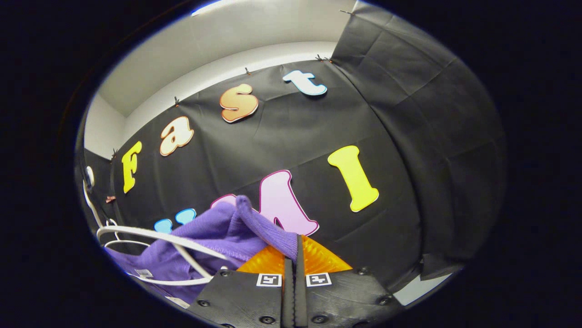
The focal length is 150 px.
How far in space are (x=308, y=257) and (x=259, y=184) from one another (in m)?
0.433

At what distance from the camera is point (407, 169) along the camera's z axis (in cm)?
59.2

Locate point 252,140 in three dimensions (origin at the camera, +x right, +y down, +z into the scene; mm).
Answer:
(-161, -125, 563)

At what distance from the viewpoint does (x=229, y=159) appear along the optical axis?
528 millimetres

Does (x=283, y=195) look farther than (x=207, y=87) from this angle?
No

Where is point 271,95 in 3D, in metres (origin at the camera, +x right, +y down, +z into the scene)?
(-0.104, -0.406, 0.640)

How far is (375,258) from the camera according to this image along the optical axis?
45.7 cm

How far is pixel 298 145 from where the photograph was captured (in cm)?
56.7

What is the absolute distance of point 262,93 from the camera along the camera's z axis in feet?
2.112

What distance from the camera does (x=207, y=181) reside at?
494 millimetres

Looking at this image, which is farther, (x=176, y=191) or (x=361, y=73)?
(x=361, y=73)

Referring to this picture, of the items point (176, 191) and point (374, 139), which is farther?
point (374, 139)

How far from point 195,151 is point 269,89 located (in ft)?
1.654

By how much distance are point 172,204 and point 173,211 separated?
34mm

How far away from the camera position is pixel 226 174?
50.7 cm

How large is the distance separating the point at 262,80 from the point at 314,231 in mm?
883

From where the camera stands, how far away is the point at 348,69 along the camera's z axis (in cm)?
69.8
